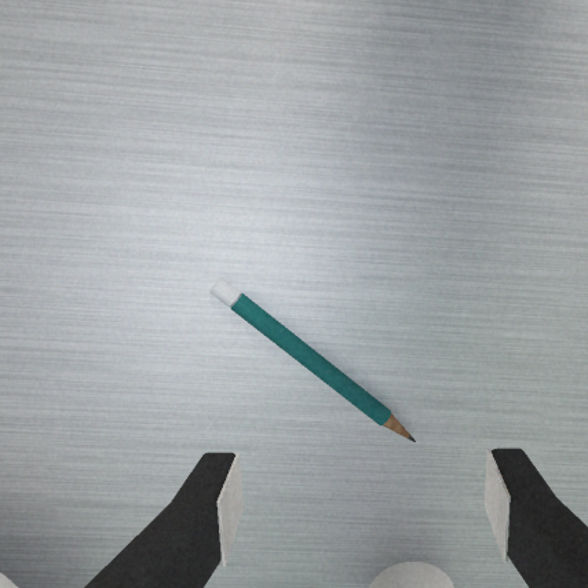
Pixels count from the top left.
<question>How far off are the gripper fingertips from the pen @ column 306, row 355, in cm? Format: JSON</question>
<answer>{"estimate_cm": 11.7}</answer>
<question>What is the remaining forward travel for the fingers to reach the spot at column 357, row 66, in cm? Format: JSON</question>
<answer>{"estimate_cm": 12.1}</answer>
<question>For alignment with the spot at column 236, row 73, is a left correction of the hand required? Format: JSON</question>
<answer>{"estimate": true}</answer>
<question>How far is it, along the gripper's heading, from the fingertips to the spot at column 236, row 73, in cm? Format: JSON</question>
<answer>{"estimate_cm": 11.9}</answer>
